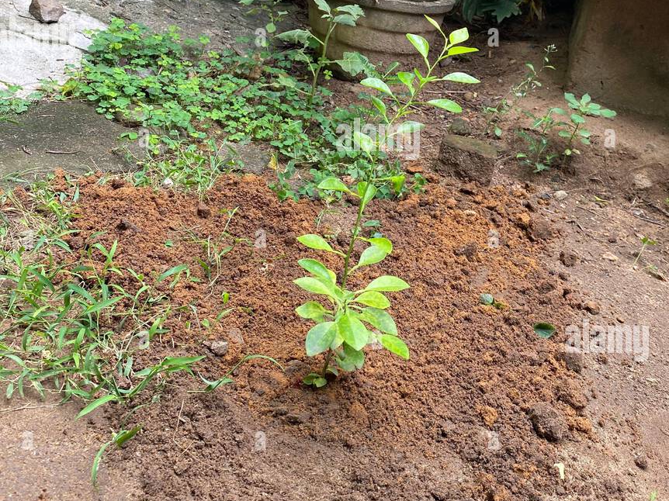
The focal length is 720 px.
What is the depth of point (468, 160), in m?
2.78
